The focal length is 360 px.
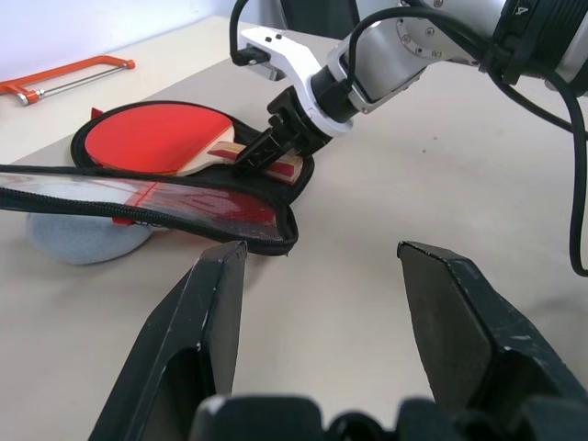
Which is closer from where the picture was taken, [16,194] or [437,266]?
[437,266]

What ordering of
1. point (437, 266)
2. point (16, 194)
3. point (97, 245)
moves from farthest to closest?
point (97, 245) > point (16, 194) > point (437, 266)

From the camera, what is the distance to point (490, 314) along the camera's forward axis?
64 millimetres

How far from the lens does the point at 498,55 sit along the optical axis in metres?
0.209

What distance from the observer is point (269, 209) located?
304mm

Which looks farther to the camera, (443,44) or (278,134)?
(278,134)

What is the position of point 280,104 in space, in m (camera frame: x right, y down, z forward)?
(-0.011, -0.098, 0.304)

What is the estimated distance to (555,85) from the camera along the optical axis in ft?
0.680

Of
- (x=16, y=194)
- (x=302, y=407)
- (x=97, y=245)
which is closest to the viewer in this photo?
(x=302, y=407)

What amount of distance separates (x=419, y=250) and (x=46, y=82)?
2.227 feet

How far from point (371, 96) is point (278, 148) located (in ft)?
0.310

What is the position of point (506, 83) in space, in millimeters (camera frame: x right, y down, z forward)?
(131, -86, 221)

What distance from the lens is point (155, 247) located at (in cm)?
30.8

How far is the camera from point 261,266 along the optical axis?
291 mm

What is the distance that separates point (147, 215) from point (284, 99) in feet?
0.512

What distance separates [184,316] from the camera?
0.064 metres

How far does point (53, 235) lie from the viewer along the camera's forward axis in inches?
10.61

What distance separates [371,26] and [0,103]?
21.36 inches

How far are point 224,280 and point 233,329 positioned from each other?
0.046ft

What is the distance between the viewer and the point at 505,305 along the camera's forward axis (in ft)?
0.219

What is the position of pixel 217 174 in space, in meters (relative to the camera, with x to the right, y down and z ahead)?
(-0.077, -0.048, 0.364)

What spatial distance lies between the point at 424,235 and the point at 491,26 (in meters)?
0.165
